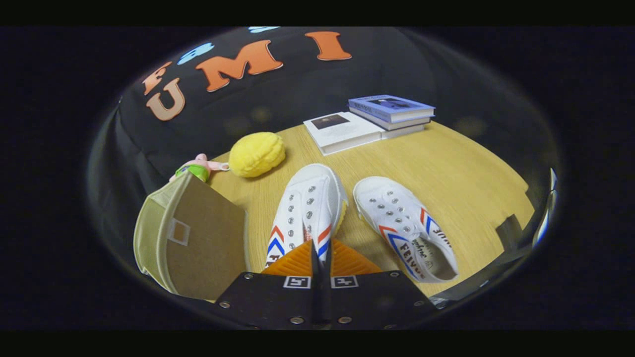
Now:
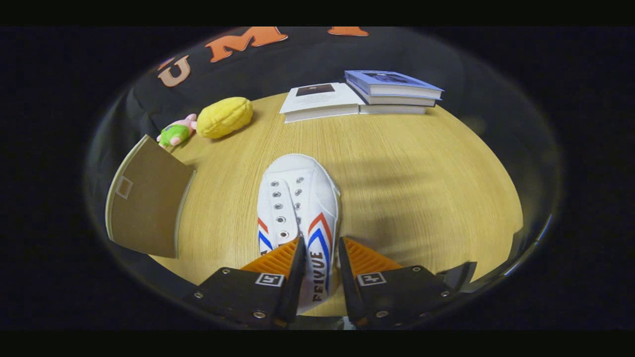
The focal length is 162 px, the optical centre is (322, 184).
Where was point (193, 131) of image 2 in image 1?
[213, 171]
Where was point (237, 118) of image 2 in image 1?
[278, 153]
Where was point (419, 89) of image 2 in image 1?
[420, 111]
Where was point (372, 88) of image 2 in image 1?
[392, 116]
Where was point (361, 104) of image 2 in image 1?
[382, 131]
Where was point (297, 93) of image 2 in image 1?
[316, 126]
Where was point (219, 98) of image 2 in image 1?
[225, 141]
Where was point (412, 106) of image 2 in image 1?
[415, 125]
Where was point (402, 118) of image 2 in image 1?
[412, 137]
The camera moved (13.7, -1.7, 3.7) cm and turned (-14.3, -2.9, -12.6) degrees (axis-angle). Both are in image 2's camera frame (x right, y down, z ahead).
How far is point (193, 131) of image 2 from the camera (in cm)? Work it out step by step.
In image 1: (213, 171)
Lens distortion: too large to triangulate
Depth by eye ≈ 42.8 cm
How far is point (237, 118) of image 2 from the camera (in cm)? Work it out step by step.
In image 1: (278, 153)
Lens distortion: too large to triangulate
Depth by eye ≈ 30.7 cm
